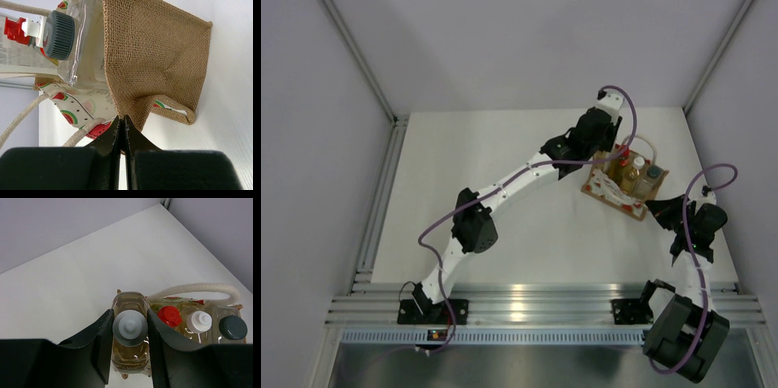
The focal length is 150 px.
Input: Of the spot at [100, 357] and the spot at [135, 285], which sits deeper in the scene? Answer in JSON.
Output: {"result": "spot at [135, 285]"}
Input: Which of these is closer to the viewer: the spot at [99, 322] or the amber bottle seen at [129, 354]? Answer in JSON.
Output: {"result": "spot at [99, 322]"}
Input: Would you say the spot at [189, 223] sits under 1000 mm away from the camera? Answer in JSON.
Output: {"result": true}
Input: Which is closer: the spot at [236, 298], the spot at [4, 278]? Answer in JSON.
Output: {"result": "spot at [236, 298]"}
